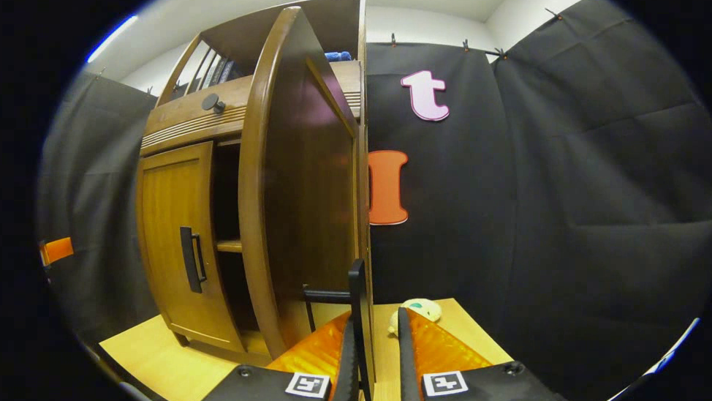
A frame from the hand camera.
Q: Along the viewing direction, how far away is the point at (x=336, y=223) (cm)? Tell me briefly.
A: Roughly 25.6 centimetres.
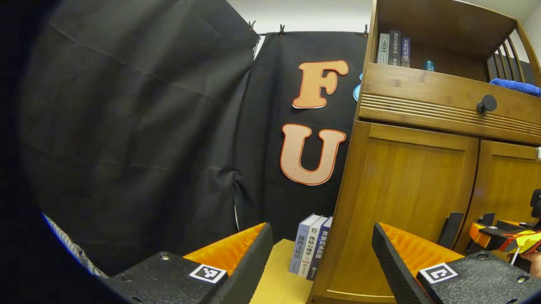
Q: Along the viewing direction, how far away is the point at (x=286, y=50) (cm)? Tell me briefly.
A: Roughly 107.6 centimetres.
